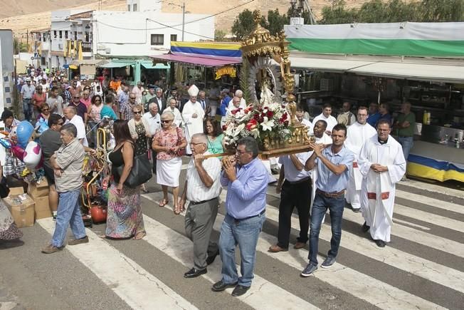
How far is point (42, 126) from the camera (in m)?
9.172
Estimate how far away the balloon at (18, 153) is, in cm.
889.1
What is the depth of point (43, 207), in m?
8.172
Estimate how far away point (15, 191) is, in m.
8.555
